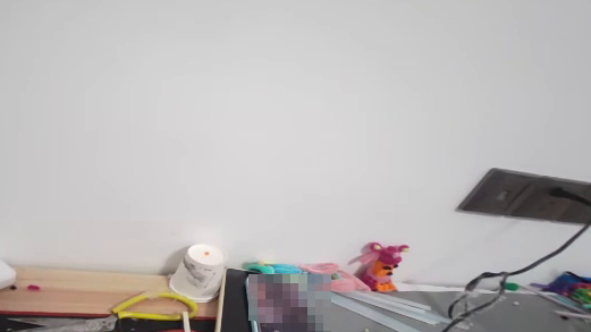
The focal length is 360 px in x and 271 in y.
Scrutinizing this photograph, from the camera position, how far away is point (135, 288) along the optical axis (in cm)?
41.4

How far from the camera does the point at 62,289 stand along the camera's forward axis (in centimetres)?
37.3

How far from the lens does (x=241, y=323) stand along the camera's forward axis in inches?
15.89

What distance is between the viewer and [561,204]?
625 millimetres

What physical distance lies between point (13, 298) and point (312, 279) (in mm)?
380

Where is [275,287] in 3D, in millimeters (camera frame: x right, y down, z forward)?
(-32, 225, 490)

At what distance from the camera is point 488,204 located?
0.569 m

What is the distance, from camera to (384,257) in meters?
0.556

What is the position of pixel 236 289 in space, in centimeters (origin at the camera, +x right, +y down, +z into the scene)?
(-8.0, 21.7, 45.4)

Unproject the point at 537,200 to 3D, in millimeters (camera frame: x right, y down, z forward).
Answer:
(324, 68, 596)

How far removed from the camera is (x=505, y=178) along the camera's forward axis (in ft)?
1.794

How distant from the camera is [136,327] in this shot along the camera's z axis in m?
0.354

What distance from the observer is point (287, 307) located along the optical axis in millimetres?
432
